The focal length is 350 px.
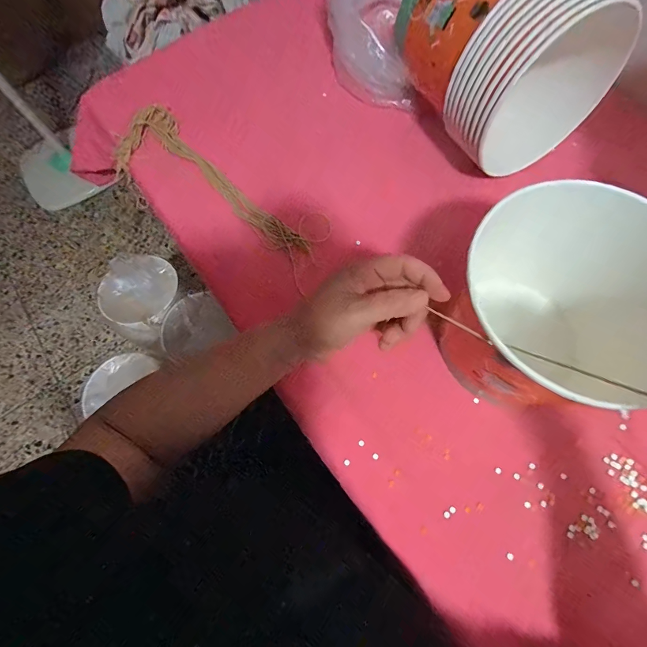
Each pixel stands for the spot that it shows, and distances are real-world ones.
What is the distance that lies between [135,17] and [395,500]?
4.103 ft

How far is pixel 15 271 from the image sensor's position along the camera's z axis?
4.180ft

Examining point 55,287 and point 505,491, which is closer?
point 505,491

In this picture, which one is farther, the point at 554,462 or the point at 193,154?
the point at 193,154

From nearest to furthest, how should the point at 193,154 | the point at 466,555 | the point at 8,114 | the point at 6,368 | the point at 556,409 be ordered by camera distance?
the point at 466,555 → the point at 556,409 → the point at 193,154 → the point at 6,368 → the point at 8,114

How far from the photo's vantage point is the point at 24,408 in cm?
111.2

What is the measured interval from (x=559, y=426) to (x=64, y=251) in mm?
1590

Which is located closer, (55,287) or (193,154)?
(193,154)

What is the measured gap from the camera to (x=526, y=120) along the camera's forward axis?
0.45 meters

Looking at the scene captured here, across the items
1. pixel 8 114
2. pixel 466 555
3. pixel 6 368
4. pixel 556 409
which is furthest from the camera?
pixel 8 114

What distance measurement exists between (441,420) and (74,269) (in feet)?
4.67

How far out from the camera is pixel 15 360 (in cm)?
117.2

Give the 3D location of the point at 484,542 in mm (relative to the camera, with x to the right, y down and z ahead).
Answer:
(136, 185, 292)

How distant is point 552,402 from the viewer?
32.3 cm

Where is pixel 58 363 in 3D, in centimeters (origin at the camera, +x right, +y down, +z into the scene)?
(-89.2, 13.6, 116.2)

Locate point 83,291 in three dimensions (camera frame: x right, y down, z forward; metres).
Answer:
(-0.853, -0.112, 1.228)

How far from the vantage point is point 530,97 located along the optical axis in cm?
42.8

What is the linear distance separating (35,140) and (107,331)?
100.2 cm

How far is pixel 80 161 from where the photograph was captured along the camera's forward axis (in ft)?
1.85

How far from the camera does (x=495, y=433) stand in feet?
1.06

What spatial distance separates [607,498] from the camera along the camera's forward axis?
30.3 centimetres

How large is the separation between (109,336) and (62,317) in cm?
19.6

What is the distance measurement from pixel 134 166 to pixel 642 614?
69.2 centimetres
